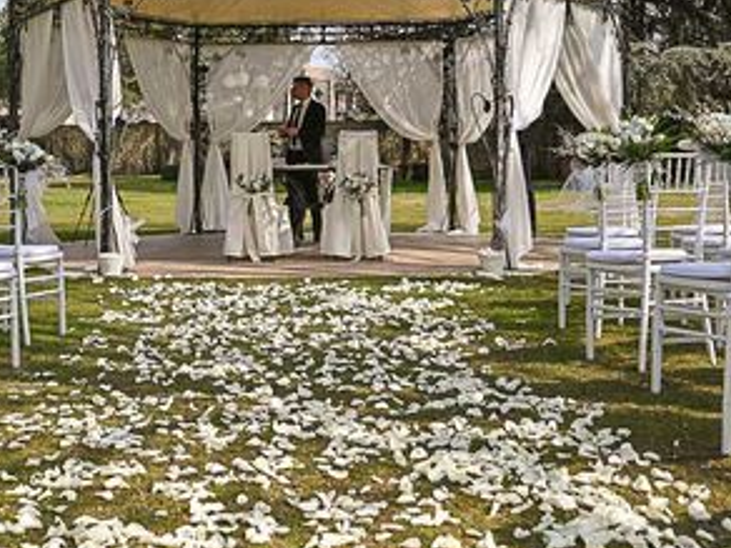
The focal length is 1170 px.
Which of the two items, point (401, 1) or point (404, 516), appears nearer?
point (404, 516)

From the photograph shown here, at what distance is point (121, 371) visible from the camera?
6.19 metres

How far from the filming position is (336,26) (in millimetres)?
13996

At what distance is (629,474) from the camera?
4.34m

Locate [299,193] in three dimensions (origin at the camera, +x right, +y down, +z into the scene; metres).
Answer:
(-0.72, -0.87, 12.64)

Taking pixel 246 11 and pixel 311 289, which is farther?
pixel 246 11

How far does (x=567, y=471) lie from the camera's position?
4353 mm

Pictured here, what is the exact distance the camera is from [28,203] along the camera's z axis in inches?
323

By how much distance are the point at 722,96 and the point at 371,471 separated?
17.8 m

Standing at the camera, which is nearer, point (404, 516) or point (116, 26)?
point (404, 516)

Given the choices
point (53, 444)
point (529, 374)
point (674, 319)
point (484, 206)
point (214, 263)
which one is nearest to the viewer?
point (53, 444)

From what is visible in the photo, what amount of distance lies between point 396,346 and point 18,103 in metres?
6.13

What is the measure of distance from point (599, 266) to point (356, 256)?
16.4ft

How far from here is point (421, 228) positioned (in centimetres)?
1456

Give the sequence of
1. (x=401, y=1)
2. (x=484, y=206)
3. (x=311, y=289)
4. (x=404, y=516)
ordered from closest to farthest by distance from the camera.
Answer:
(x=404, y=516) → (x=311, y=289) → (x=401, y=1) → (x=484, y=206)

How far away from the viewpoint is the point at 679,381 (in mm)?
6019

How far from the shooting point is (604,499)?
3.99m

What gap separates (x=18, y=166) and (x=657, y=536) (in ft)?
15.0

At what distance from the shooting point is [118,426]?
499 centimetres

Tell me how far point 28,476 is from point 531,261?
728 cm

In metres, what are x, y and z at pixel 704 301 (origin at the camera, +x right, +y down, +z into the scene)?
(1.64, 0.12, 5.88)

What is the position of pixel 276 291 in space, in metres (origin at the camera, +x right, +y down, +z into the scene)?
(-0.70, 0.13, 9.15)

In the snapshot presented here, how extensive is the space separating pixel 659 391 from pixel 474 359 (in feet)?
3.77
